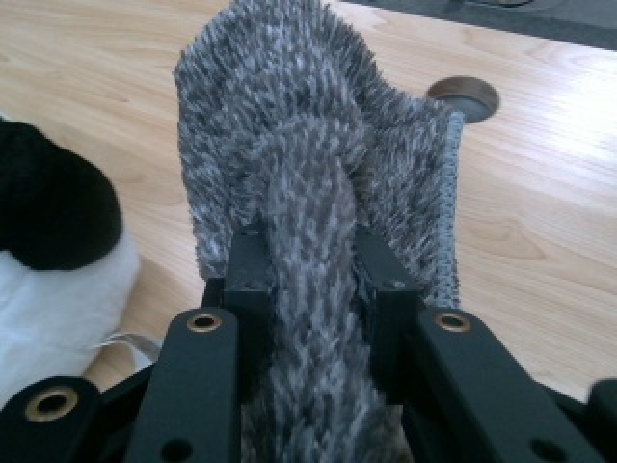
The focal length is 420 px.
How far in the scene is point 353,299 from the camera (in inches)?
3.01

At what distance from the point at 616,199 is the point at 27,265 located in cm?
30.8

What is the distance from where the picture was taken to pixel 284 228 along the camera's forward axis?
80 mm

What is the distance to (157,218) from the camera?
0.279 meters

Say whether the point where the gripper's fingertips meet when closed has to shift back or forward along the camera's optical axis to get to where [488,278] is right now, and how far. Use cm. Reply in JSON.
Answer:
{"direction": "forward", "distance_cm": 12.5}

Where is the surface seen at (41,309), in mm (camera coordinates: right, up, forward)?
(-120, -35, 177)

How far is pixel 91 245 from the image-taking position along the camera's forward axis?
0.585ft

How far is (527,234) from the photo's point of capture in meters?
0.249

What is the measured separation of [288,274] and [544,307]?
19.8 centimetres

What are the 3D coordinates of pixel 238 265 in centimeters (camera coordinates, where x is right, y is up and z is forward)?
(-1.4, -0.6, 7.9)

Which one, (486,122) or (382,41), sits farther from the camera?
(382,41)

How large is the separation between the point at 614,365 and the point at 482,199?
105mm

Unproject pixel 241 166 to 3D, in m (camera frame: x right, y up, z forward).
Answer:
(-0.016, 0.015, 0.096)

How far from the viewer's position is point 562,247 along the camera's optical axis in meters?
0.243

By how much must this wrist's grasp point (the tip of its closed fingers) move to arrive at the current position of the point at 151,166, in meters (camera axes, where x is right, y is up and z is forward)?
(-0.116, 0.055, 0.192)

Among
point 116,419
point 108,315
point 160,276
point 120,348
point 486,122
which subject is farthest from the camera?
point 486,122

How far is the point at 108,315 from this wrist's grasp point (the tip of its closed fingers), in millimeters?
147

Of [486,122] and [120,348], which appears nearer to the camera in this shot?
[120,348]

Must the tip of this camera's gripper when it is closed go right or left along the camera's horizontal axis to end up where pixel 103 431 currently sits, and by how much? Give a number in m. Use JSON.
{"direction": "left", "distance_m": 0.025}

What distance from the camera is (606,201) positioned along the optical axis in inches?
10.08

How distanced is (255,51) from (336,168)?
0.121 ft

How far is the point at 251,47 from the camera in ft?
0.322

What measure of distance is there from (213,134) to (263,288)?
0.155ft

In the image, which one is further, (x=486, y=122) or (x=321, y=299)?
(x=486, y=122)

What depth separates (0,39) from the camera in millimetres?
427

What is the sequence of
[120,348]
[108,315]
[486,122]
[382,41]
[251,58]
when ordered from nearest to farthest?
[251,58] → [108,315] → [120,348] → [486,122] → [382,41]

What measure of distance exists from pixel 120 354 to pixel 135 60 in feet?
0.915
